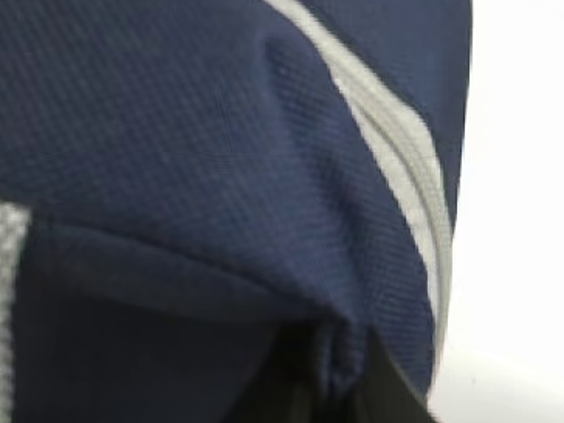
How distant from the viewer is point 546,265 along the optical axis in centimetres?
39.5

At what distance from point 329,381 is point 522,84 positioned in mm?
379

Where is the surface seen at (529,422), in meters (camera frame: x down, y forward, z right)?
(0.099, 0.357, 0.116)

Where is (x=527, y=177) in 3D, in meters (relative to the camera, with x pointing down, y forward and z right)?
(-0.019, 0.415, 0.135)

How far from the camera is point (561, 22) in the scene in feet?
1.548

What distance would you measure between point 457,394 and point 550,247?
0.335 ft

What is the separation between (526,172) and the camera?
41.6 cm

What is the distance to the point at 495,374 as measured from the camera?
0.362 metres

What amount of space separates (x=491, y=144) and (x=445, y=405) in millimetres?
149

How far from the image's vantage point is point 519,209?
405mm

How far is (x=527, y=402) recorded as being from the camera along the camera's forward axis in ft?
1.186

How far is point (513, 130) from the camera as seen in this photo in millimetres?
425

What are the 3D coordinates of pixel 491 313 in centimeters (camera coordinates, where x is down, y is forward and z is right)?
(5.1, 37.4, 10.4)

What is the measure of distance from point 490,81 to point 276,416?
381 mm

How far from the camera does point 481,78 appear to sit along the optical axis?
435mm

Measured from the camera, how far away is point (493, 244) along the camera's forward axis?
391 mm
